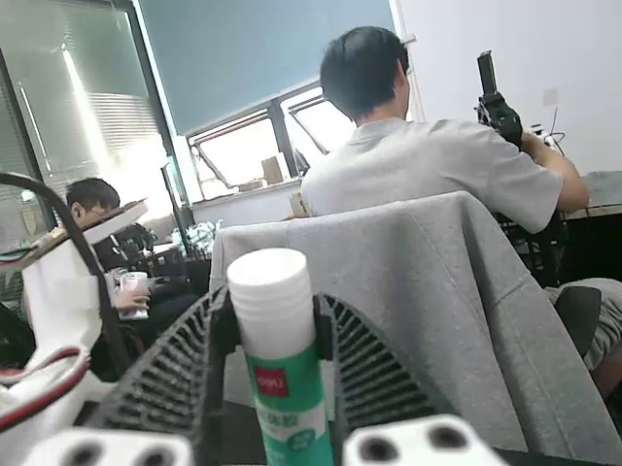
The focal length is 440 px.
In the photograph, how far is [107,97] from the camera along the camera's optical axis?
110.32 inches

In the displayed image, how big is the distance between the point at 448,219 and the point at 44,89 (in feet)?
9.281

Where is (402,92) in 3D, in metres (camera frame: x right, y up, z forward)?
(0.158, 0.263, 0.821)

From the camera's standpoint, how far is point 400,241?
52.6 centimetres

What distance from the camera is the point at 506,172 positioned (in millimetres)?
681

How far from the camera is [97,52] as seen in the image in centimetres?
276.3

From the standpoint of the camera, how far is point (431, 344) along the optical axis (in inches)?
20.65

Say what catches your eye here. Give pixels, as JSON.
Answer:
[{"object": "green label", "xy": [292, 393]}]

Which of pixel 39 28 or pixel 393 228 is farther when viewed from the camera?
pixel 39 28

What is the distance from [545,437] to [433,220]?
0.256 m

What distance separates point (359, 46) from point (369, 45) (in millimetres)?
19

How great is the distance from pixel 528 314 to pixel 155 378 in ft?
1.557

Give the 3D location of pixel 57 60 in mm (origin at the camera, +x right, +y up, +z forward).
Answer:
(-1550, 1028, 2608)

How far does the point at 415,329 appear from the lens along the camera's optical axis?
53.4 centimetres

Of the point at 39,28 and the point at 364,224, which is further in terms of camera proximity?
the point at 39,28

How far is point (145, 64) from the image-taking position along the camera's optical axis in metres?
2.951

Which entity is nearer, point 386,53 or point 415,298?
point 415,298

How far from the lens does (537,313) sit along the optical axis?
0.483m
